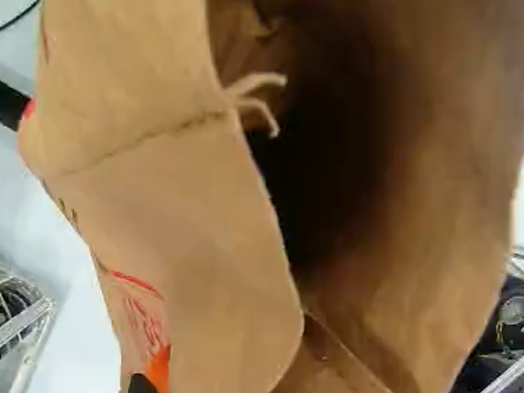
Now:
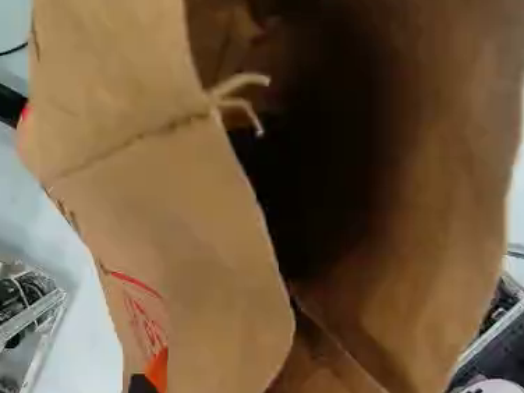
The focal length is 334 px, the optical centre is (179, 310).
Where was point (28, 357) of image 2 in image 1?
[12, 372]
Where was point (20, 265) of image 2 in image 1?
[2, 271]
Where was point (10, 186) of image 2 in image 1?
out of view
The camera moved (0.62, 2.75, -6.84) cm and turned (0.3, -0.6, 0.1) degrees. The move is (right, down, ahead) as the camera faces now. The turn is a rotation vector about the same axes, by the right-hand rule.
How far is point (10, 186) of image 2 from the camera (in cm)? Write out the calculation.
Same point in image 1: out of view, so can't triangulate
Depth ≈ 79.1 cm
